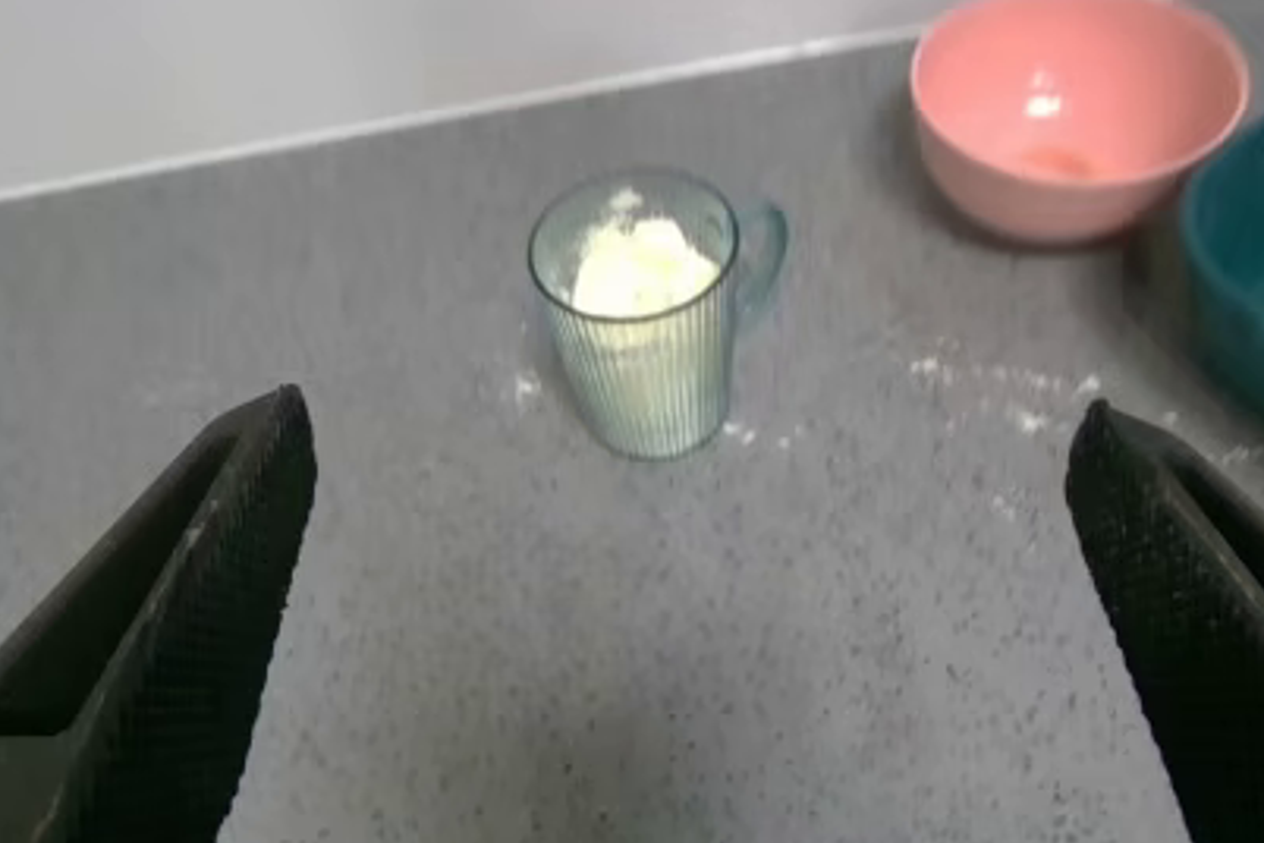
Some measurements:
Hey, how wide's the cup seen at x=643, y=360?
Approximately 8.8 centimetres
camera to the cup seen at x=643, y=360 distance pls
Approximately 40.1 centimetres
